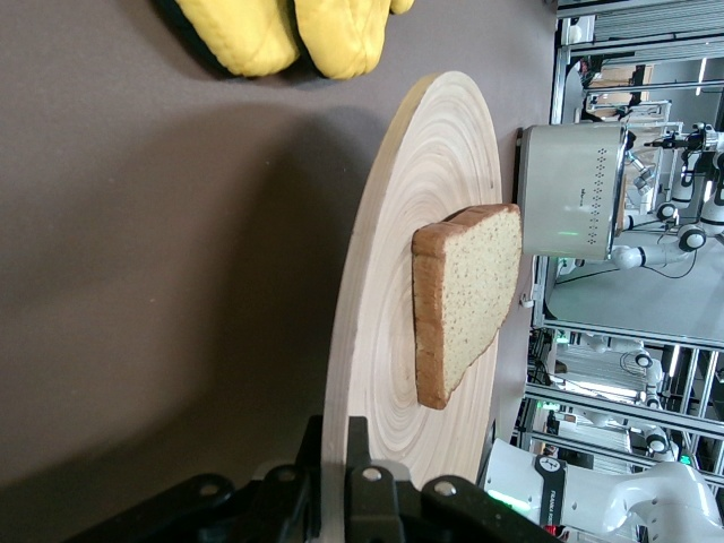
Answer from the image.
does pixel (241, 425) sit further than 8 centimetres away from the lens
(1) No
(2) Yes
2
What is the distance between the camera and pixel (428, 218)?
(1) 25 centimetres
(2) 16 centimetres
1
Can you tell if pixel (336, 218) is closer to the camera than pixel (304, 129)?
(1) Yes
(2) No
2
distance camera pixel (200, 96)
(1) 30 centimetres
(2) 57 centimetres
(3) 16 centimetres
3
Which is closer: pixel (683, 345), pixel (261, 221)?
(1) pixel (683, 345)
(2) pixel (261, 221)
2
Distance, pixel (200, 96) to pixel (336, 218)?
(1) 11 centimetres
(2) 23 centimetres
1
